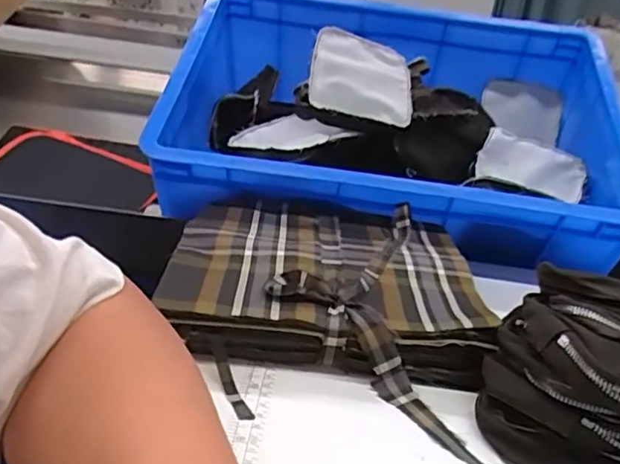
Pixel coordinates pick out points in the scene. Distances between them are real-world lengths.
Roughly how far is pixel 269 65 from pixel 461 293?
1.548 ft

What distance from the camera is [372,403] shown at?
38.6 centimetres

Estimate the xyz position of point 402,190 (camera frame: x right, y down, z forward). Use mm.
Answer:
(91, -40, 572)

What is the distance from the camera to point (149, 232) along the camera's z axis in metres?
0.635

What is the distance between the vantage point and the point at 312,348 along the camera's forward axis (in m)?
0.408

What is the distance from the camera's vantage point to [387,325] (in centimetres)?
40.7

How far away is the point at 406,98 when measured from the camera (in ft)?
2.176

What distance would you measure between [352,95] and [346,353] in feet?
1.085

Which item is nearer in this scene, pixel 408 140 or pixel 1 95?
pixel 408 140

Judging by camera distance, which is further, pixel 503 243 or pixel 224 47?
pixel 224 47

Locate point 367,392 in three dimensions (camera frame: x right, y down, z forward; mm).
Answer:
(40, 111, 396)

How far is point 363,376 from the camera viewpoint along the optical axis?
1.343 ft

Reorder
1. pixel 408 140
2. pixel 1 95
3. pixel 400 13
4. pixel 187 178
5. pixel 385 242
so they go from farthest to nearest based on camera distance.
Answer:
pixel 1 95 → pixel 400 13 → pixel 408 140 → pixel 187 178 → pixel 385 242

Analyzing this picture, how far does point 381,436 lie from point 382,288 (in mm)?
128

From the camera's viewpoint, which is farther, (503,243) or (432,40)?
(432,40)

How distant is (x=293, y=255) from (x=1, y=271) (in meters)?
0.255

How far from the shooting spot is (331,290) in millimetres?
423

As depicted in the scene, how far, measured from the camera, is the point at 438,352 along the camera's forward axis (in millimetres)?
407

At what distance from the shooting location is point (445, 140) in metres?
0.692

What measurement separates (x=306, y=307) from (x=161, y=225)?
276 mm

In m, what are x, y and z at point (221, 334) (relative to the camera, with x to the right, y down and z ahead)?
(-0.061, 0.071, 0.402)

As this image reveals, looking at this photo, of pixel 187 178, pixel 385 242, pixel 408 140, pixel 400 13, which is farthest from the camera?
pixel 400 13

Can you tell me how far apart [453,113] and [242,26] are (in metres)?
0.317
